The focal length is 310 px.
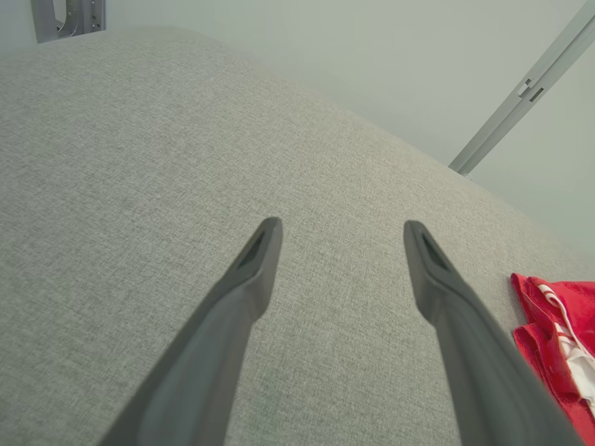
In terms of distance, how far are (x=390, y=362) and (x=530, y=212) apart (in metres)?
0.810

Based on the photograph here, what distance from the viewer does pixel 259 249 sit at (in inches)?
3.57

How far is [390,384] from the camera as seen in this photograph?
18.1cm

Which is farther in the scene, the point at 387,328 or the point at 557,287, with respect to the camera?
the point at 557,287

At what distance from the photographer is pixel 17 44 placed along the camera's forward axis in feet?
2.087

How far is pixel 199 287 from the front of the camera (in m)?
0.182

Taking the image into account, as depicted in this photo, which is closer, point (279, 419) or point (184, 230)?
point (279, 419)

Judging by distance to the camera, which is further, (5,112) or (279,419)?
(5,112)

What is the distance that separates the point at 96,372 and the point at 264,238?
0.117 metres

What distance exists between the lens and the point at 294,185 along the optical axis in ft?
0.847

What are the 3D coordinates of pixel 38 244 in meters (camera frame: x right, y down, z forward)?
(-0.136, 0.011, 0.171)

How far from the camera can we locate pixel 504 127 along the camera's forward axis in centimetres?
63.4

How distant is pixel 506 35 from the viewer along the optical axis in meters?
0.523

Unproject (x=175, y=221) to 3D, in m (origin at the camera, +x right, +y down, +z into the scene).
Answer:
(-0.077, -0.001, 0.203)

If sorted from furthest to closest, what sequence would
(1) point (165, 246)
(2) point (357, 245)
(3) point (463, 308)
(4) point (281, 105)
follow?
(4) point (281, 105) > (2) point (357, 245) > (1) point (165, 246) > (3) point (463, 308)

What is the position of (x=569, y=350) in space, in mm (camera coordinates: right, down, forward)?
(217, 104, 215)

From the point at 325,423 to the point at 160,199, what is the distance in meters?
0.167

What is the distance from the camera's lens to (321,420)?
0.161 metres

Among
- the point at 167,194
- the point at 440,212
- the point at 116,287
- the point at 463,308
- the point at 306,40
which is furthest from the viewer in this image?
the point at 306,40

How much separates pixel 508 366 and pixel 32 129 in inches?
11.28

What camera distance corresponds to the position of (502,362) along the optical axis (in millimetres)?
59

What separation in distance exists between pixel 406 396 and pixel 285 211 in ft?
0.487

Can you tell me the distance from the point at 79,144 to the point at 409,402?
0.273 metres
